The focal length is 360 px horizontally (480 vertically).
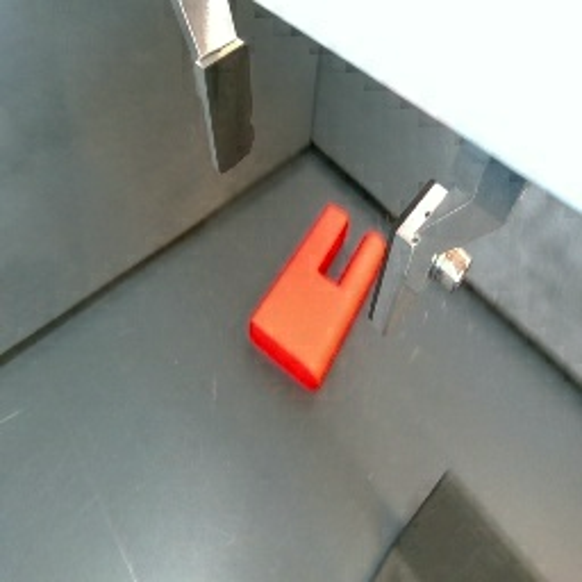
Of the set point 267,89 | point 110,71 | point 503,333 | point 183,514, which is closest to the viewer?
point 183,514

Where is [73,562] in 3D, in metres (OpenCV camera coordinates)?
(-0.103, 0.100, 0.171)

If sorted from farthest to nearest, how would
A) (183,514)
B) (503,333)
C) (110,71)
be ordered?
(503,333) → (110,71) → (183,514)

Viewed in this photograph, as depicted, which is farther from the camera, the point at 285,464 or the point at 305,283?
the point at 305,283

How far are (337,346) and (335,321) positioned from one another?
0.039ft

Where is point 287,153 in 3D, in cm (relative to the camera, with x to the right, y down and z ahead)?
(0.3, -9.1, 31.1)

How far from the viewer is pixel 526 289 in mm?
241

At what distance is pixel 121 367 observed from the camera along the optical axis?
220 millimetres

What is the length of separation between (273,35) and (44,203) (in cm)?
20.0

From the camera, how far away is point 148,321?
0.24 meters

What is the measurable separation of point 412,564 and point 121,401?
0.566 feet

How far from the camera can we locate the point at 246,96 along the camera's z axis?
149mm

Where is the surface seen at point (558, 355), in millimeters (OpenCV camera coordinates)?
(180, 32, 231)

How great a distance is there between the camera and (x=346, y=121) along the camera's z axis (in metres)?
0.31

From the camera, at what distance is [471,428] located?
21.7 centimetres

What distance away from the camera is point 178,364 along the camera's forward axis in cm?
22.4

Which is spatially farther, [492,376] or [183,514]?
[492,376]

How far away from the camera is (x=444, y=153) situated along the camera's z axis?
0.887 ft

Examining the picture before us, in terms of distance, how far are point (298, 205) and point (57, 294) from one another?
18.2cm

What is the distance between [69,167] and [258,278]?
0.13 meters

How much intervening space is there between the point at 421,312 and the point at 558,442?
9.9 centimetres

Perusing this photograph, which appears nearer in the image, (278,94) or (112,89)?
(112,89)

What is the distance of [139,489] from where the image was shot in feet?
0.62
